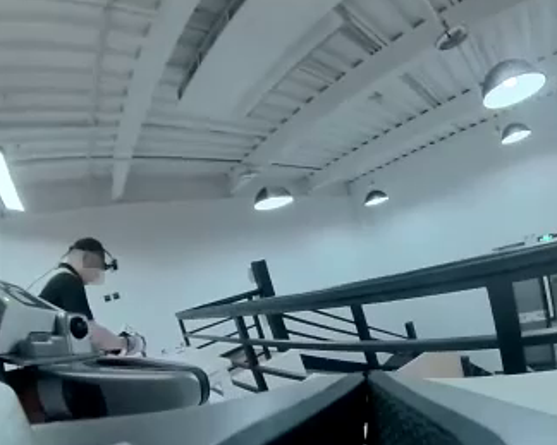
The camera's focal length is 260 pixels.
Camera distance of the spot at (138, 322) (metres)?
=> The camera is separated from the spot at (138, 322) by 3.51m.
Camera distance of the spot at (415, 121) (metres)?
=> The camera is separated from the spot at (415, 121) by 3.66m.
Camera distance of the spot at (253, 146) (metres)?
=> The camera is separated from the spot at (253, 146) by 4.00m.
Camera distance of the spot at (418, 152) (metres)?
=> The camera is separated from the spot at (418, 152) by 4.91m.
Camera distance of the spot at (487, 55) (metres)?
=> The camera is separated from the spot at (487, 55) by 2.16m.
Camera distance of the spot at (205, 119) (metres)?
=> The camera is separated from the spot at (205, 119) by 3.06m.
